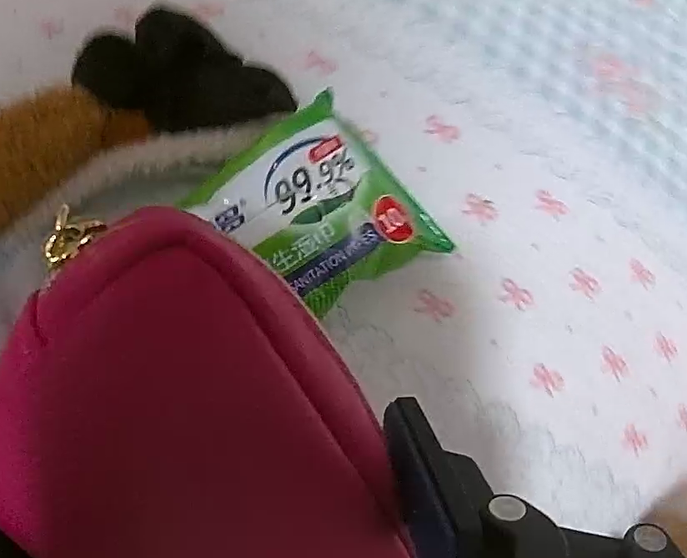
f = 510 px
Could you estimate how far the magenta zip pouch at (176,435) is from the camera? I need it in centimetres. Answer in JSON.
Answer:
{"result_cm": 7}
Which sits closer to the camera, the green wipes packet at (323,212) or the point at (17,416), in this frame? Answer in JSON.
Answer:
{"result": "point at (17,416)"}
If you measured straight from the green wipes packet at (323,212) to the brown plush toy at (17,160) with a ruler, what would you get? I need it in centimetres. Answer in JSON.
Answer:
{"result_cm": 10}
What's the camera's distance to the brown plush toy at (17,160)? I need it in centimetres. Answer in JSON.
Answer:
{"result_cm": 14}
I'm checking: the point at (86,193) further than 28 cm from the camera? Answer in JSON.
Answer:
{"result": false}
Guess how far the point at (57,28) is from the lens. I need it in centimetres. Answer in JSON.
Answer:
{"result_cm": 19}
